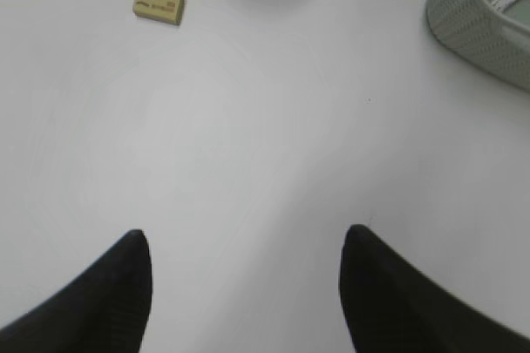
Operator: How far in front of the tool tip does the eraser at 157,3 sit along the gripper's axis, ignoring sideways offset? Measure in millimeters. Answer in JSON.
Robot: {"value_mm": 226}
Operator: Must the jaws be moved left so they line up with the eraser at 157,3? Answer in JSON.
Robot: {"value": true}
